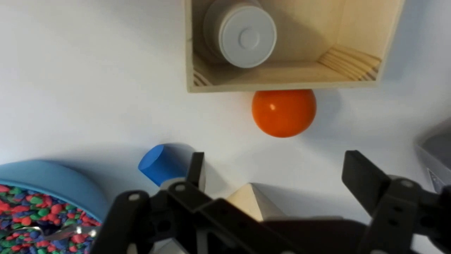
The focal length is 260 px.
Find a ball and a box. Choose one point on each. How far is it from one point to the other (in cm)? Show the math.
Ball: at (283, 114), depth ~ 19.5 cm
Box: at (300, 72), depth ~ 18.5 cm
Offset across the image ~ 3.1 cm
Depth offset = 19.5 - 18.5 = 1.0 cm
Distance = sqrt(offset across the image**2 + depth offset**2) = sqrt(3.1**2 + 1.0**2) = 3.3 cm
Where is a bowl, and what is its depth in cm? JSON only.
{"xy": [67, 180], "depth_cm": 20.8}
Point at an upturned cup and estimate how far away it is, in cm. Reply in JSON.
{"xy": [248, 37], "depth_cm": 15.3}
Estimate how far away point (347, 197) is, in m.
0.317
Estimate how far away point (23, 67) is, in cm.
19.3
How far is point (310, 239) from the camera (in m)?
0.086
